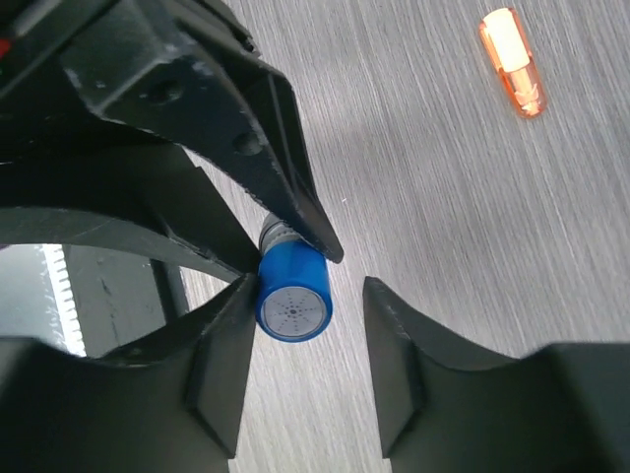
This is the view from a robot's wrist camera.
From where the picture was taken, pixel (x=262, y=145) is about 10.8 cm away.
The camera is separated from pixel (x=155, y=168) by 14.2 cm.
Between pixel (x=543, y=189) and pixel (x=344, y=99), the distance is 17.7 cm.
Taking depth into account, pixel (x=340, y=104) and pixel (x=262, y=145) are 24.7 cm apart.
